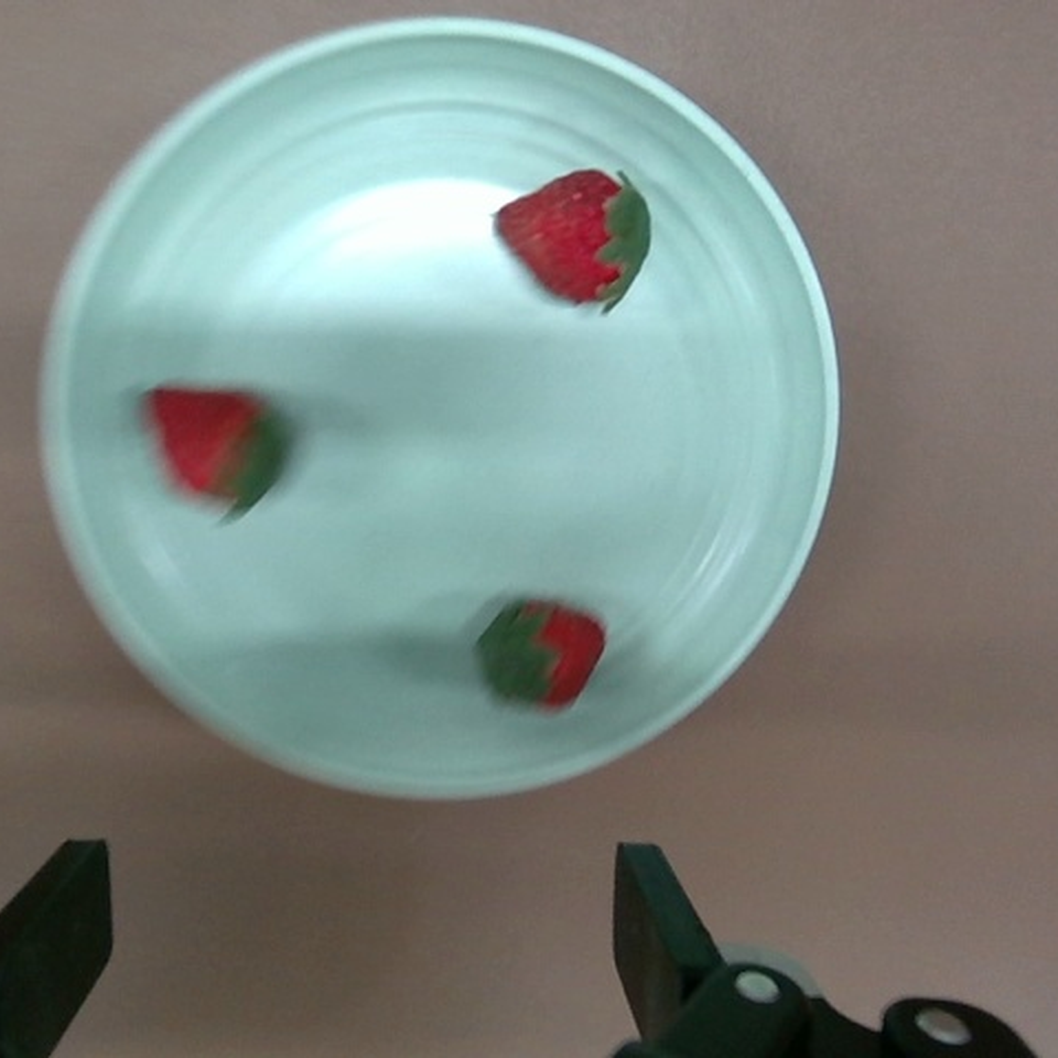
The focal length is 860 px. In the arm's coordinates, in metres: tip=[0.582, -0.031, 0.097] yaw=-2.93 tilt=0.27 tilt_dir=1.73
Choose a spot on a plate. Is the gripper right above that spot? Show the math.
Plate: pixel (369, 287)
Going straight down, the gripper lands at: (387, 638)
Offset right in the image ≈ -0.001 m
Offset up in the image ≈ 0.099 m
Image right, in the arm's axes = (cos(yaw), sin(yaw)) = (cos(-2.93), sin(-2.93)) = (-0.978, -0.210)
Image up, in the arm's axes = (-sin(yaw), cos(yaw)) = (0.210, -0.978)
Move = offset right × image right + offset up × image up = -0.001 × (-0.978, -0.210) + 0.099 × (0.210, -0.978) = (0.022, -0.097) m
Target = tip + move = (0.582, -0.031) + (0.022, -0.097) = (0.604, -0.128) m
Length of the move = √(0.022² + (-0.097)²) = 0.099 m
Lined up (within 0.02 m)? 0.099 ≥ 0.02, so no
